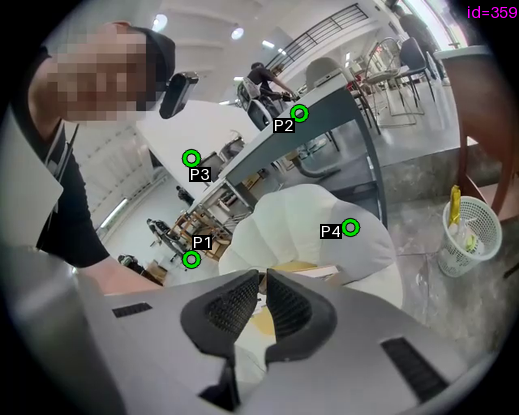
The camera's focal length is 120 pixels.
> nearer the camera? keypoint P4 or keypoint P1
Keypoint P4 is closest.
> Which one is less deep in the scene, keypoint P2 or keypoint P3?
Keypoint P2, by the look of it.
